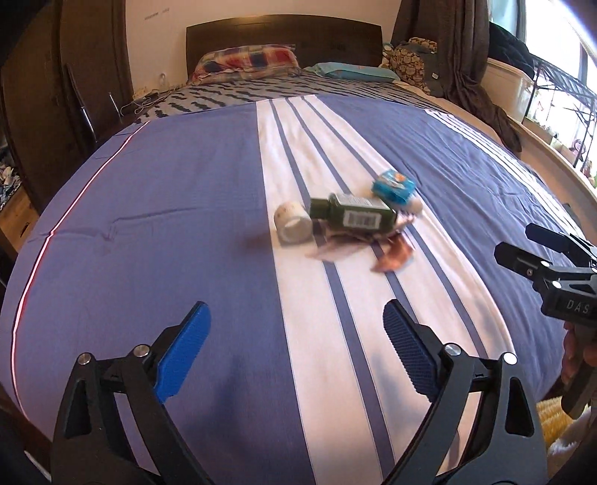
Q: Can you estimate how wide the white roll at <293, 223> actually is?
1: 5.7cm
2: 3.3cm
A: 2
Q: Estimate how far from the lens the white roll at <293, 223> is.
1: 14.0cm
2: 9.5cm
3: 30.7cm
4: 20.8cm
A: 4
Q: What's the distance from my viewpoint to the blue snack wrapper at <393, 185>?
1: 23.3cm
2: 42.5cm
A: 1
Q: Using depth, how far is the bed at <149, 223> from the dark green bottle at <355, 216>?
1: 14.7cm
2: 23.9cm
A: 2
